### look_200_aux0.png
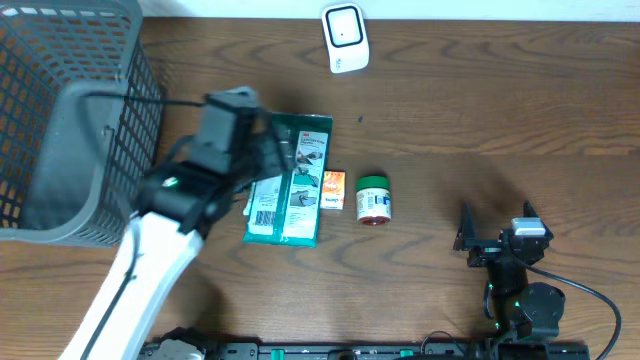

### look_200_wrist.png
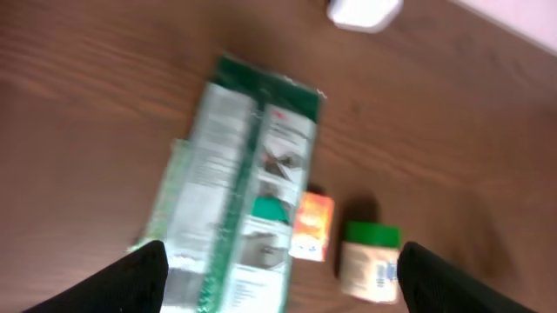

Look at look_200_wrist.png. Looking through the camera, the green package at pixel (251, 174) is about 12 in away.
